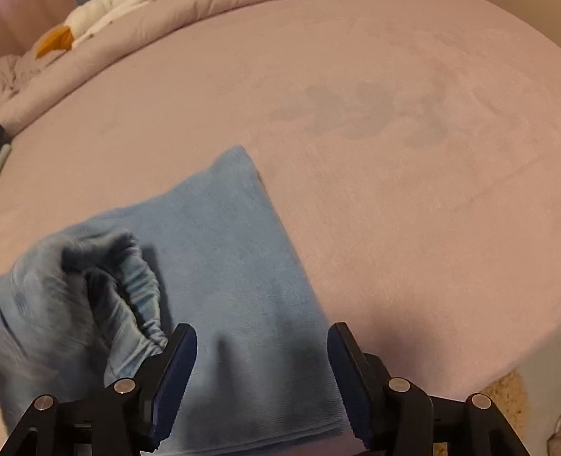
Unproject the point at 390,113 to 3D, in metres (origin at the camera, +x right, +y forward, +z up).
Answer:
(0.095, 0.231, 0.100)

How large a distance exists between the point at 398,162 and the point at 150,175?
0.21 meters

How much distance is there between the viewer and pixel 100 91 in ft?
1.40

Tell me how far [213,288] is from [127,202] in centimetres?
13.1

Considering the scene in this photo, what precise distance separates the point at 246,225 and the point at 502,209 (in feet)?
0.60

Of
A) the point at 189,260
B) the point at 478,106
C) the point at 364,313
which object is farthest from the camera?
the point at 478,106

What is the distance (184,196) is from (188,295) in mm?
78

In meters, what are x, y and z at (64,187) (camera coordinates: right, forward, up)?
(-0.260, 0.288, 0.055)

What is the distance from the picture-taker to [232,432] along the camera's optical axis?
0.12 metres

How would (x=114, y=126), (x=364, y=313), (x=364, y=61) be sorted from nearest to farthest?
(x=364, y=313)
(x=364, y=61)
(x=114, y=126)

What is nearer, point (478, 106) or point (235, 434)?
point (235, 434)

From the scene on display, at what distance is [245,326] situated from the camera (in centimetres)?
15.8

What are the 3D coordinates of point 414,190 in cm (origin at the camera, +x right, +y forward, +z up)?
(9.2, 18.7, 2.6)

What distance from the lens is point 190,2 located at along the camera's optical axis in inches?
18.12

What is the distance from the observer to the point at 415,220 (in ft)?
0.58

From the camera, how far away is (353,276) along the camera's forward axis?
6.55 inches

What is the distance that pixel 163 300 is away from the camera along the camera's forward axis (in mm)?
175

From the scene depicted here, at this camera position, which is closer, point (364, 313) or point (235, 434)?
point (235, 434)

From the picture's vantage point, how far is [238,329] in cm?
15.7

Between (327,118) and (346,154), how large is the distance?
4.8 centimetres

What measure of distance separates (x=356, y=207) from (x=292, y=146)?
0.08 meters

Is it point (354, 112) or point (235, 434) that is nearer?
point (235, 434)

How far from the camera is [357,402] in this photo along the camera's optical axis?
7.1 cm
